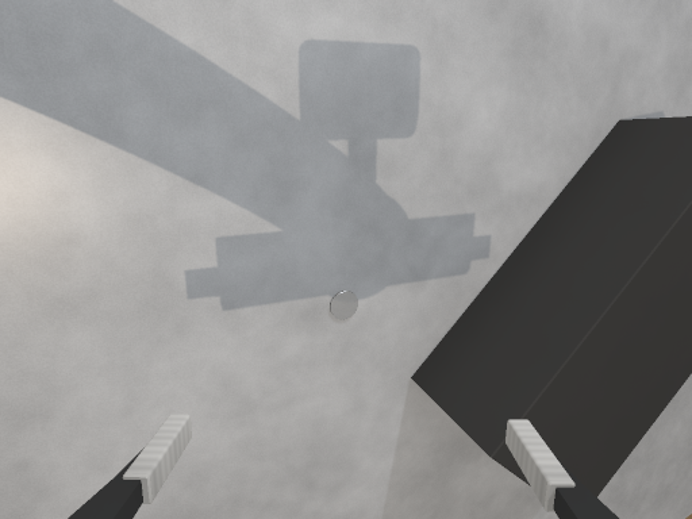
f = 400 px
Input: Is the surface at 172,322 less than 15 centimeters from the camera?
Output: No
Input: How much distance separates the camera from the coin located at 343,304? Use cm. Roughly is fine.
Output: 25 centimeters
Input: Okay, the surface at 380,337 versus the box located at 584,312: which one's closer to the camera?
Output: The box located at 584,312
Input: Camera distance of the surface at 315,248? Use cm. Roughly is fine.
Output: 23 centimeters
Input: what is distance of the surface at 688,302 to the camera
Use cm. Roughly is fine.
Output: 25 centimeters
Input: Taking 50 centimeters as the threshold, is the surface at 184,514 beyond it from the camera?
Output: No
